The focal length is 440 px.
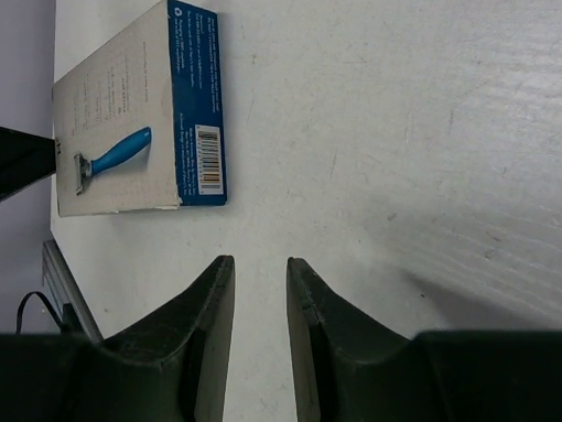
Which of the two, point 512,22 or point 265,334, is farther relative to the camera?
point 265,334

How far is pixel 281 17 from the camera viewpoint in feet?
0.667

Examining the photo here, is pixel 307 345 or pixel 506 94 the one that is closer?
pixel 307 345

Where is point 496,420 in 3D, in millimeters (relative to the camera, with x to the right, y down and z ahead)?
(15, 14, 31)

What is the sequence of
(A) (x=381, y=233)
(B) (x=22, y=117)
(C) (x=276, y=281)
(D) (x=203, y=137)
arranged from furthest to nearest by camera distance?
(B) (x=22, y=117)
(D) (x=203, y=137)
(C) (x=276, y=281)
(A) (x=381, y=233)

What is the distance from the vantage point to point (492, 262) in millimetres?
130

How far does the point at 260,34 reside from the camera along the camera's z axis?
217 millimetres

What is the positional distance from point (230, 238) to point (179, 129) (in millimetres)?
67

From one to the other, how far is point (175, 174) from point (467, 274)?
0.490ft

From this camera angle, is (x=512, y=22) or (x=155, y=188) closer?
(x=512, y=22)

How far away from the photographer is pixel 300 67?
194 millimetres

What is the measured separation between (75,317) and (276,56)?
1.649 feet

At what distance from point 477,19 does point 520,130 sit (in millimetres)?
37

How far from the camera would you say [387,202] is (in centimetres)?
16.0

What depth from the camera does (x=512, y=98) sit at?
0.123 meters

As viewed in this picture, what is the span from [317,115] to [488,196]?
0.081 metres

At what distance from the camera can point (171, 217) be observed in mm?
313

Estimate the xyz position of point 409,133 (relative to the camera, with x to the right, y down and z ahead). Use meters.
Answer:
(0.044, -0.027, 0.151)

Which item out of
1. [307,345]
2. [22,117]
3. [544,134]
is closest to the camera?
[307,345]

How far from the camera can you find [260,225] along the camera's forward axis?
224mm

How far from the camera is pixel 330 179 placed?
0.183m

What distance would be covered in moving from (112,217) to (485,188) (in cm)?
37.6

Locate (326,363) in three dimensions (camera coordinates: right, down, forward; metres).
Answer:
(0.006, 0.019, 0.054)
